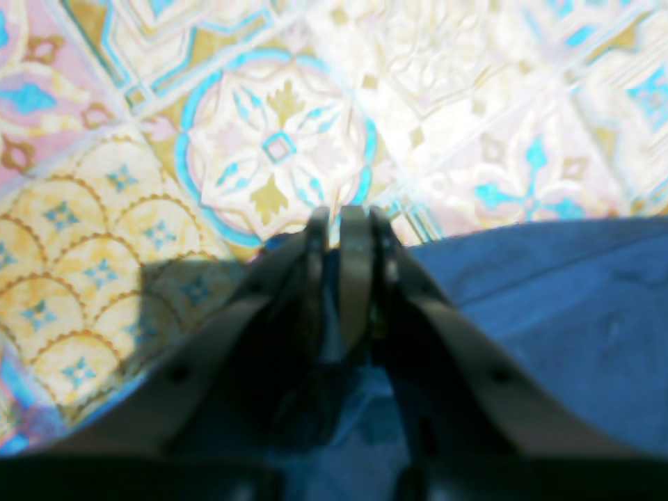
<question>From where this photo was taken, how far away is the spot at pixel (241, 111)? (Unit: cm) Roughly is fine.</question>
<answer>17 cm</answer>
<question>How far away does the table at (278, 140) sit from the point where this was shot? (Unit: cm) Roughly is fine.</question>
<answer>17 cm</answer>
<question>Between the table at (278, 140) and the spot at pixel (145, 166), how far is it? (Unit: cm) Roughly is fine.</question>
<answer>6 cm</answer>
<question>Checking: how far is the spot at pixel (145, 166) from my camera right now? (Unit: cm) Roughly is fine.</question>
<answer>16 cm</answer>
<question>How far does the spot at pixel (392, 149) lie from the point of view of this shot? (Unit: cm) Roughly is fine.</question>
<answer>17 cm</answer>
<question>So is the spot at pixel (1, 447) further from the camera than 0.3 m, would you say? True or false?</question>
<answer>false</answer>
